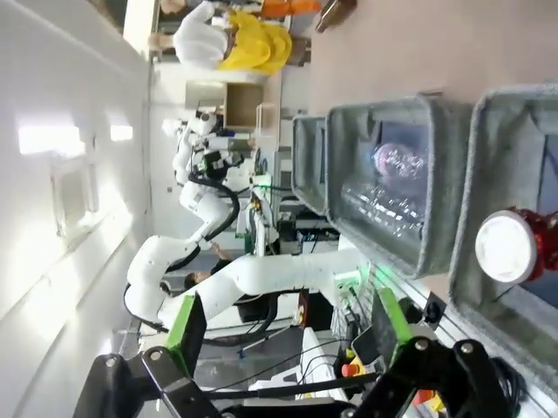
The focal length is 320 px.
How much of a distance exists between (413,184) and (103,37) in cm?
390.2

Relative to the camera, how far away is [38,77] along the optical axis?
5.775 ft

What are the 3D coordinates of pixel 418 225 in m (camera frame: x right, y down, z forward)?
(0.174, 0.013, 0.373)

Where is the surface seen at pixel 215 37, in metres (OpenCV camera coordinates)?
(-0.477, -1.322, 2.067)

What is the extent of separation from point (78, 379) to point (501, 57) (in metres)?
3.29

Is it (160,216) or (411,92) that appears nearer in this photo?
(411,92)

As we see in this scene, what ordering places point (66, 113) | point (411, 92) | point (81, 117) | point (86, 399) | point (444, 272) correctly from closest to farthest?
point (86, 399) < point (444, 272) < point (411, 92) < point (66, 113) < point (81, 117)

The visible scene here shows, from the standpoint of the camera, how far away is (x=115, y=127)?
366.5 cm

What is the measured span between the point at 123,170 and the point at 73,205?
1.61 metres

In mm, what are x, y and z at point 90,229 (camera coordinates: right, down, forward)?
(-2005, 159, 2930)

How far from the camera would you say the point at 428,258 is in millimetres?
329

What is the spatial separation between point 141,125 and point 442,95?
542.7cm

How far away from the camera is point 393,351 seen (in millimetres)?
100

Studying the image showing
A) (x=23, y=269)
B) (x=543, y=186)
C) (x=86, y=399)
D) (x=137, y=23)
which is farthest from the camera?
(x=137, y=23)

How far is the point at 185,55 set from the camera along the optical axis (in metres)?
2.09

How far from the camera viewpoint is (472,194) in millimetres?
261

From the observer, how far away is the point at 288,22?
3.53 metres

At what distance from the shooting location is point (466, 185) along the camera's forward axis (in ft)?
0.84

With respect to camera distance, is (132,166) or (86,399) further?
(132,166)

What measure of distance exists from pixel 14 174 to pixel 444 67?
2.39 metres

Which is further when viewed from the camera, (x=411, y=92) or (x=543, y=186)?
(x=411, y=92)

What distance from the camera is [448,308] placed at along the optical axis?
0.56m

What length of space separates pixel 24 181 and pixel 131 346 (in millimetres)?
2561
